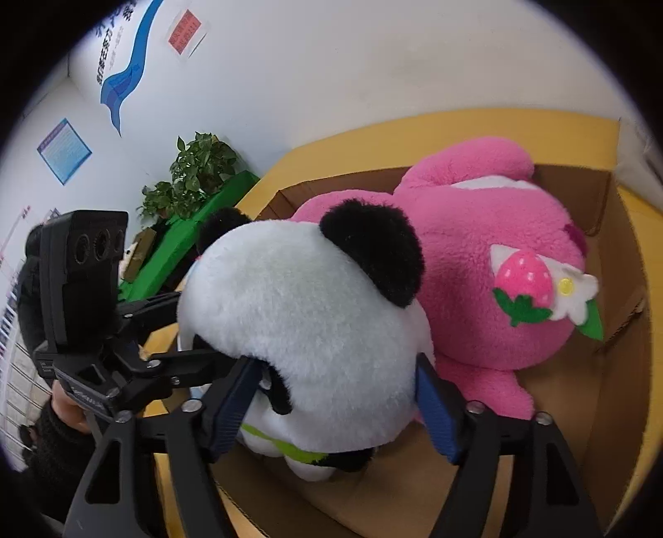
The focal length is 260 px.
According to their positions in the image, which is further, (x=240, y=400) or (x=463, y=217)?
(x=463, y=217)

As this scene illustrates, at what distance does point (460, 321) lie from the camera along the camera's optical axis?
13.1 cm

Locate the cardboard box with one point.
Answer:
(613,373)

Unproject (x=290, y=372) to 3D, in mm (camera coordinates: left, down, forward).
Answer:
(17, 35, 99)

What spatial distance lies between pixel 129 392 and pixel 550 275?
0.610 feet

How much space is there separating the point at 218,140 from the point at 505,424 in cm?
134.1

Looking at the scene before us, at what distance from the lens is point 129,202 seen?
5.505 feet

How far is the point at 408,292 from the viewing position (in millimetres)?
105

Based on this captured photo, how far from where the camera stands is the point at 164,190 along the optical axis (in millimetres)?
1706

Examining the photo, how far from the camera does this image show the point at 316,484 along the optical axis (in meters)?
0.18

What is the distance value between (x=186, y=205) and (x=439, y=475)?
1411mm

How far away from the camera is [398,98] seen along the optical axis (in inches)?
21.66

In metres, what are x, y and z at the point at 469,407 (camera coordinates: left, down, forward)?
(-0.045, 0.040, 0.068)

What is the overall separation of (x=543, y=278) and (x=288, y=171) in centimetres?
76.0

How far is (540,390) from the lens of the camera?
0.14 m

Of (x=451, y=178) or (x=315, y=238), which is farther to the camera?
(x=451, y=178)

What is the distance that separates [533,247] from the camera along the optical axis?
9.7cm

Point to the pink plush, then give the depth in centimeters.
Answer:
(497, 248), 10.6 centimeters

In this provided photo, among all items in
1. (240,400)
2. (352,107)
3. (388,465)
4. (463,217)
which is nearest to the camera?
(240,400)
